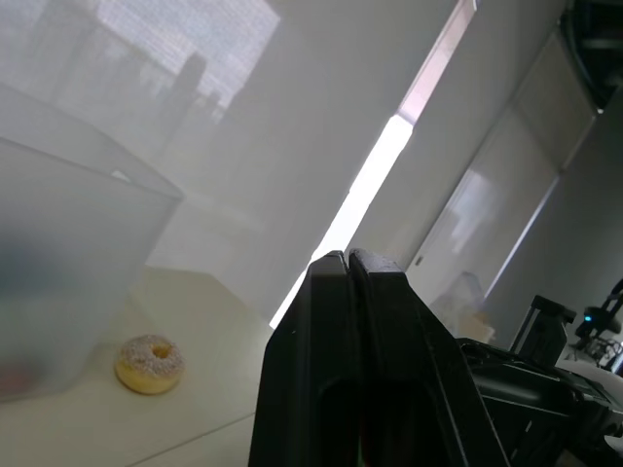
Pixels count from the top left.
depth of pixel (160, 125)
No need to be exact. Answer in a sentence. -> It's 78 cm away.
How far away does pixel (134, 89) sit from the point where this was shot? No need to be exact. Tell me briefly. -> 72 cm from the camera.
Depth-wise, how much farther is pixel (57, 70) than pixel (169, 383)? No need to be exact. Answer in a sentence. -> I'd say 18 cm.
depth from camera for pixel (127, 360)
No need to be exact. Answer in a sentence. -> I'd say 42 cm.
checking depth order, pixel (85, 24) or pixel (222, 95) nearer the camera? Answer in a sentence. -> Pixel (85, 24) is closer.
